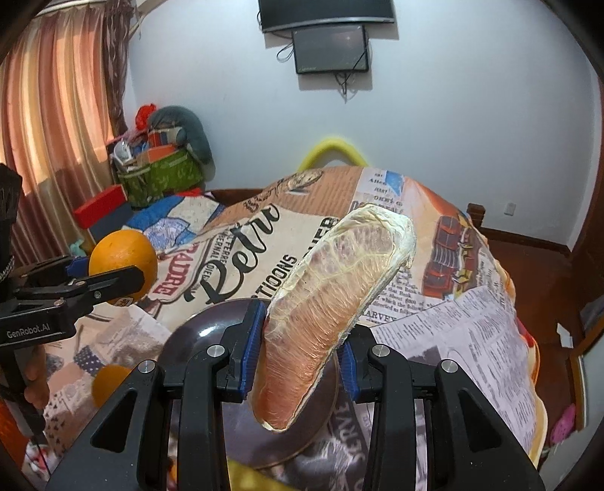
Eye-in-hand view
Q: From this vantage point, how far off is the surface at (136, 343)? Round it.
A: 24 cm.
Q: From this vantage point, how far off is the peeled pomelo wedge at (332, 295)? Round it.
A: 9 cm.
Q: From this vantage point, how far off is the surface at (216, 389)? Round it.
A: 6 cm.
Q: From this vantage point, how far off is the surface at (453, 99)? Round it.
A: 85 cm.
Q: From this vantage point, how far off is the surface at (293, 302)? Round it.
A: 10 cm.
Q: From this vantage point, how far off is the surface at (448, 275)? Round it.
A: 31 cm.
